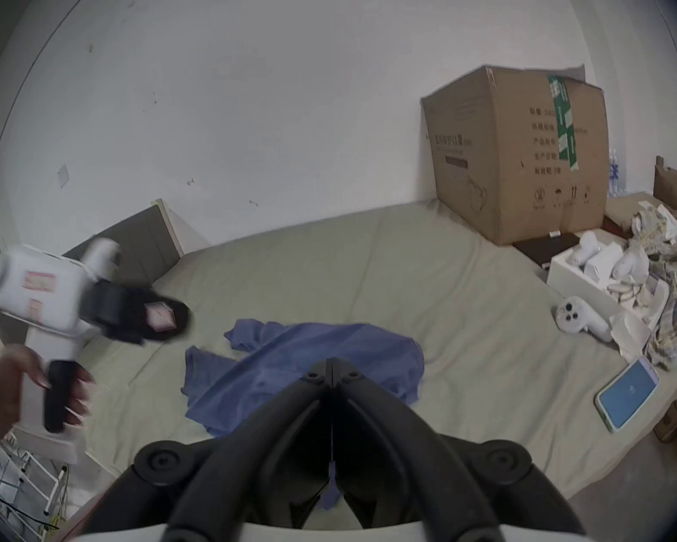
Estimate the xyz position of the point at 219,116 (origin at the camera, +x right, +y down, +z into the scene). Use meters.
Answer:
(-0.596, -0.772, 0.966)

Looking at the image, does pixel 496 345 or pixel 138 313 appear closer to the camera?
pixel 138 313

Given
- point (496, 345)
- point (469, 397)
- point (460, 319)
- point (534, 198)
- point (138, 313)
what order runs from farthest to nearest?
point (534, 198) > point (460, 319) > point (496, 345) > point (469, 397) > point (138, 313)

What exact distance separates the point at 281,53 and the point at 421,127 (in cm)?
76.1

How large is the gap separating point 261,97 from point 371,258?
94.0 cm

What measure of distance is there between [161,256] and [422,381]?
54.80 inches

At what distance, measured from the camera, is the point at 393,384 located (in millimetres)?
313

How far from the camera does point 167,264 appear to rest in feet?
3.855

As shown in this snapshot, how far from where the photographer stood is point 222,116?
965 mm

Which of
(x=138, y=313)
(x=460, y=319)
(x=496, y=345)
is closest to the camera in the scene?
(x=138, y=313)

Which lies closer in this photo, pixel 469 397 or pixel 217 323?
pixel 469 397

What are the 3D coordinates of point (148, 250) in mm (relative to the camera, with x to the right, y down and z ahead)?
(-1012, -100, 1035)

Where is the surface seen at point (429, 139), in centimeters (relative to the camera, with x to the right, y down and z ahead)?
(44.2, -62.5, 100.9)

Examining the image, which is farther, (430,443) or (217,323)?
(217,323)

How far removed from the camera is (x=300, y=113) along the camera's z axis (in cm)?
97.2

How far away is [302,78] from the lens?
2.901 ft

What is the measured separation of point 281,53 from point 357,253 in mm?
1012

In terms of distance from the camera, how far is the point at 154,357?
491 mm

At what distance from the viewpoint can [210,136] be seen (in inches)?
40.01

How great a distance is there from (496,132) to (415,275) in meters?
0.435

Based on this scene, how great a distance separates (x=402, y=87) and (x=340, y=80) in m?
0.286

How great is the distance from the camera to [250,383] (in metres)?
0.369

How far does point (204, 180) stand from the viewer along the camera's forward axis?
1133 mm
